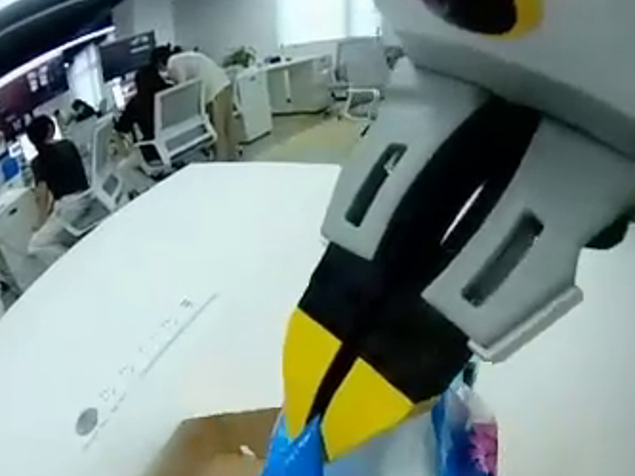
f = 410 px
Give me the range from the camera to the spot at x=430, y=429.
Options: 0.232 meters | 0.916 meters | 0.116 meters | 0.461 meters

0.116 meters

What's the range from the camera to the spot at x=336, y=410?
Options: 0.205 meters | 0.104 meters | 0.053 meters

0.104 meters

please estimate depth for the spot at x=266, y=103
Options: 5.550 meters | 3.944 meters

3.944 meters

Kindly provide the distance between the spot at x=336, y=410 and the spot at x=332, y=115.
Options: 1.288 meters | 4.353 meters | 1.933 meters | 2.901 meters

4.353 meters

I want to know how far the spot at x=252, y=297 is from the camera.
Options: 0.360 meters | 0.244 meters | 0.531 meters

0.531 meters

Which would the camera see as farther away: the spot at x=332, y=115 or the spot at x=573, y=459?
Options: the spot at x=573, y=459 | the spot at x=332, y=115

the spot at x=332, y=115

